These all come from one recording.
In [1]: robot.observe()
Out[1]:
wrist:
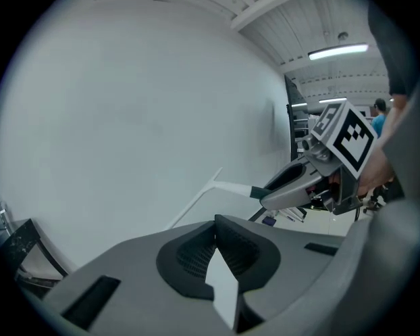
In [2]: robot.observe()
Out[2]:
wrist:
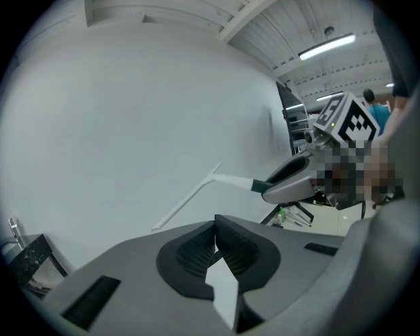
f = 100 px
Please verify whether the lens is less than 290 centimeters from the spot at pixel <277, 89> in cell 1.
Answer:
Yes.
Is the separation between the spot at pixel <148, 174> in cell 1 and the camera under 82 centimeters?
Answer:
Yes.
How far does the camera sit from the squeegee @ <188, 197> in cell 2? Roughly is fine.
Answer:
Roughly 67 centimeters.
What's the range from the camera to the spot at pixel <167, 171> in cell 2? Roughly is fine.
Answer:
About 63 centimeters.
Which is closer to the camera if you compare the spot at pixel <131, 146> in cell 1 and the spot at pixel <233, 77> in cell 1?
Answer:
That's the spot at pixel <131, 146> in cell 1.
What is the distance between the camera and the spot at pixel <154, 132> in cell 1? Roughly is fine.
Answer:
54 centimeters.
